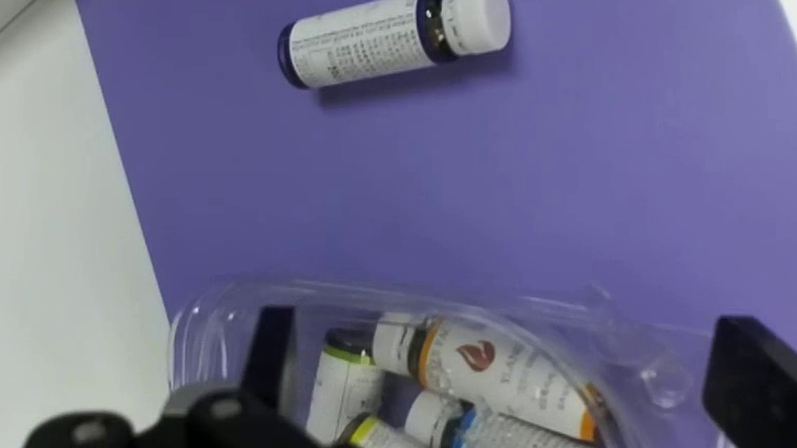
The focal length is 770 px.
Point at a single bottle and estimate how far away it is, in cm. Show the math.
Position in the image: (396, 32)
Opposite edges: (279, 61), (512, 8)
Size in the image = sqrt((512 - 279)**2 + (61 - 8)**2) = 239 px
Physical size ~ 8.1 cm
Distance = focal length * physical size / size in the image = 770 * 8.1 / 239 = 26.1 cm
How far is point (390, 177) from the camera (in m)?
0.274
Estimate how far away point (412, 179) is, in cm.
26.9
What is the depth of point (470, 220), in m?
0.258
